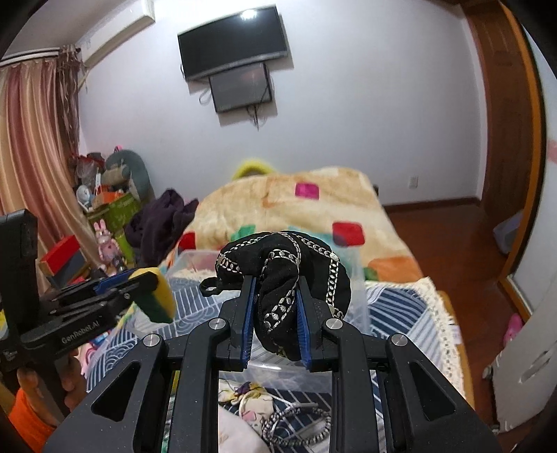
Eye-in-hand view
Distance of the surface at (160, 237) from the lens?
27.7 in
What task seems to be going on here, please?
Sorting or putting away cloth items
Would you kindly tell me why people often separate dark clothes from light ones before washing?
To stop colours from running
In this photo, does the surface at (382, 244) lie less than 8 in from the point the shot was taken from?
no
depth from camera for the surface at (110, 134)
54.4 in
Which is further into the scene, the surface at (194, 213) or the spot at (240, 401)?
the surface at (194, 213)
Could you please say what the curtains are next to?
The pale wall, on the left side of the room
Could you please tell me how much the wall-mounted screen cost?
Sorry, its price can't be told from the photo.
